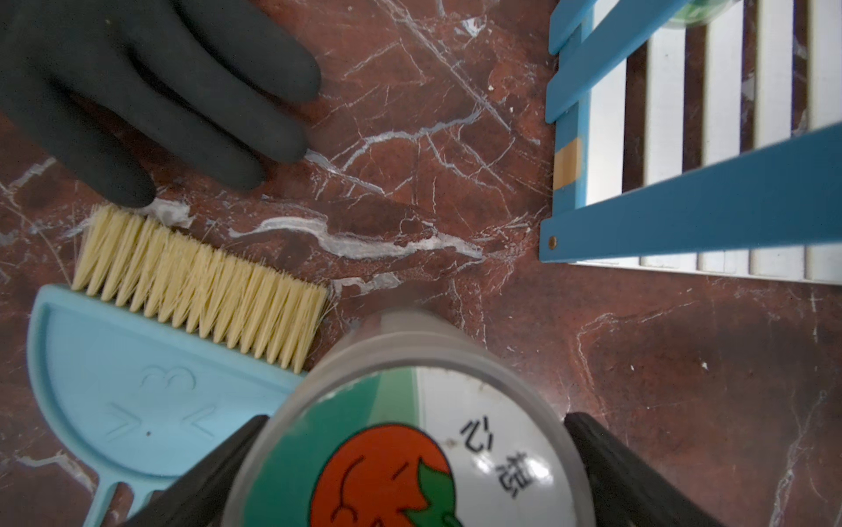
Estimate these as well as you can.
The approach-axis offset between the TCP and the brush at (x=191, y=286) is 5.2 centimeters.
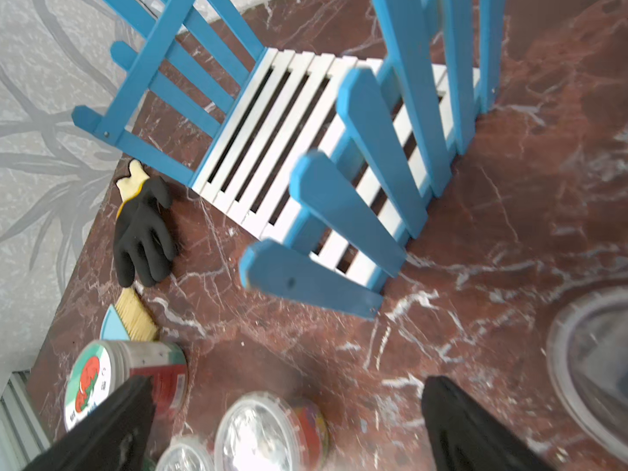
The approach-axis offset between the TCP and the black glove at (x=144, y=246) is 29.1 centimeters.
